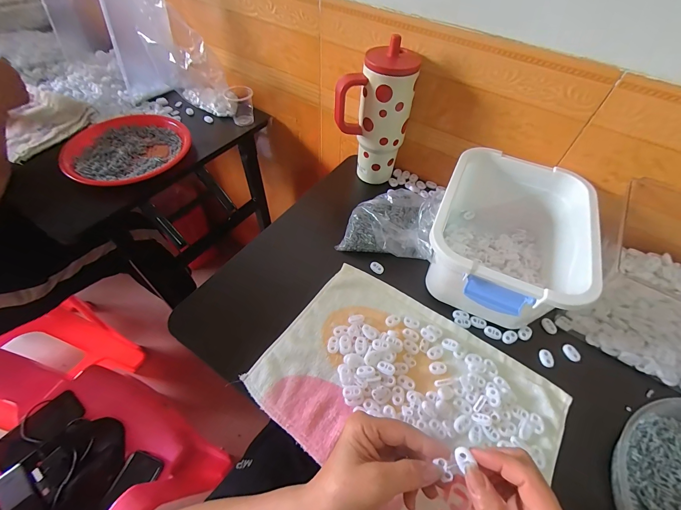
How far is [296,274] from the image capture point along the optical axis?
0.617 metres

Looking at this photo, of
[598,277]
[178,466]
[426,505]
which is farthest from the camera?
[178,466]

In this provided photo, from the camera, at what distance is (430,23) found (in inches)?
17.68

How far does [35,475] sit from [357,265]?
84.2 cm

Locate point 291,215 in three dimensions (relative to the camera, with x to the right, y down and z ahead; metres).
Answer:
(-0.090, -0.074, 0.566)

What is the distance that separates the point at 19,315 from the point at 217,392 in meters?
0.620

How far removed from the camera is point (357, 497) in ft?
0.787

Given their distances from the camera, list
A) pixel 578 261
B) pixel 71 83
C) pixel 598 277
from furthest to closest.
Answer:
pixel 71 83
pixel 578 261
pixel 598 277

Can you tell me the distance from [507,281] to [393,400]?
190mm

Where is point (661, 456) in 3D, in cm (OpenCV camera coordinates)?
(35.7, 22.5, 34.1)

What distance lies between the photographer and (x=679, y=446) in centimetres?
34.7

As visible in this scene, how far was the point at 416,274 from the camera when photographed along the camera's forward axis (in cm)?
47.0

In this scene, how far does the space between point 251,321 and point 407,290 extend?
0.963ft

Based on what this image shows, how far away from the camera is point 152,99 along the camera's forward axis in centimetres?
77.4

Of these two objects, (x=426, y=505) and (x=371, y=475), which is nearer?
(x=371, y=475)

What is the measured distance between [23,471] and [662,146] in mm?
1287

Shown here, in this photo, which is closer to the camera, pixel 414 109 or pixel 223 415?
pixel 414 109

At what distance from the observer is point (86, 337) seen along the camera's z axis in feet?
3.146

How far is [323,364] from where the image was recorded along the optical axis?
1.267ft

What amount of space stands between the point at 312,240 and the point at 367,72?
311 millimetres

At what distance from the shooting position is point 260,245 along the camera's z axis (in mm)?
530

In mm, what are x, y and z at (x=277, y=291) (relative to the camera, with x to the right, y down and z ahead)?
(-123, 70, 594)

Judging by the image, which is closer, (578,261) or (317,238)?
(578,261)
